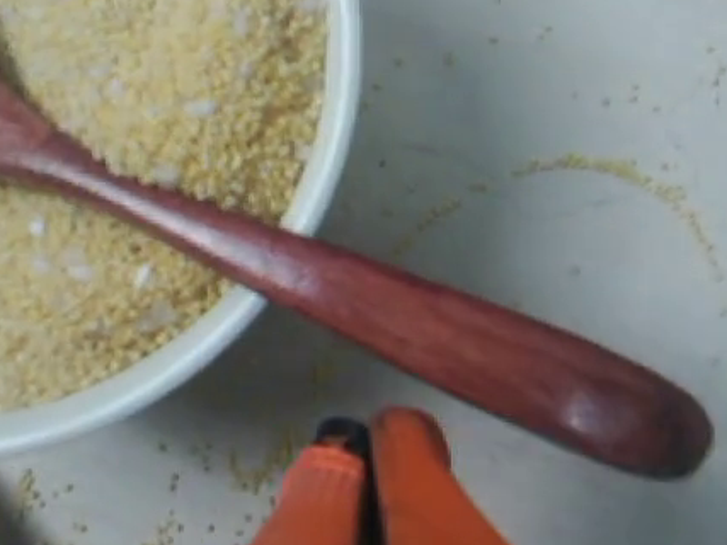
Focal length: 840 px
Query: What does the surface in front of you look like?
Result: It is a pale grey-white surface with small yellowish grains scattered over it.
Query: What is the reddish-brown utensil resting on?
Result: The rim of the white bowl
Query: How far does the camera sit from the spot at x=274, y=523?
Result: ~0.089 meters
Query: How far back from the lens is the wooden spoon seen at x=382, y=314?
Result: ~0.115 meters
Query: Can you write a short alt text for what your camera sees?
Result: A reddish-brown wooden spoon rests across a white bowl of small yellow grains, with an orange gripper nearby.
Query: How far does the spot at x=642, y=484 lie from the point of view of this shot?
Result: ~0.169 meters
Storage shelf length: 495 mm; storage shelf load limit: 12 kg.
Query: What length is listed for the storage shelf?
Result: 495 mm
